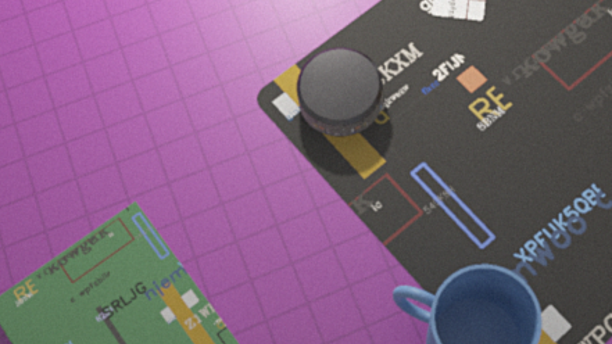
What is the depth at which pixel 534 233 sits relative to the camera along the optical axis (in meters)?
0.86

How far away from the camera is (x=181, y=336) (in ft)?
2.74

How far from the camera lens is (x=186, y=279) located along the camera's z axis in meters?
0.85

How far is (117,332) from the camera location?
84.2 centimetres

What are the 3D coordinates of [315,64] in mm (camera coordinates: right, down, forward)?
(10, -106, 910)

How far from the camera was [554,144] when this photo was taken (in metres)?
0.90

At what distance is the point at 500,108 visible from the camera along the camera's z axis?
0.92m

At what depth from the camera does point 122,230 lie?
0.88 meters

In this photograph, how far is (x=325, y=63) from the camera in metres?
0.91

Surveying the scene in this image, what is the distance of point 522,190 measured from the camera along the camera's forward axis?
88.1 centimetres
